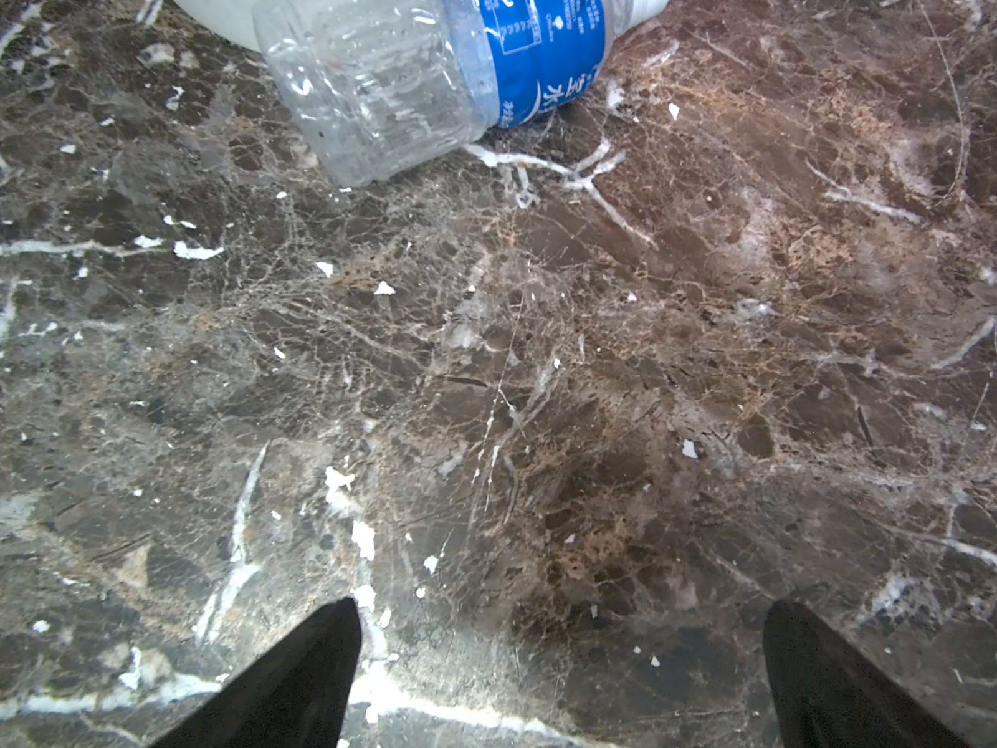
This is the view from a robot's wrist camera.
The bottle near x=399, y=76 lies to the gripper's left.
In the wrist camera image, pointing straight at the bottle near x=399, y=76 requires the gripper to move up.
The depth of the bottle near x=399, y=76 is 0.15 m.
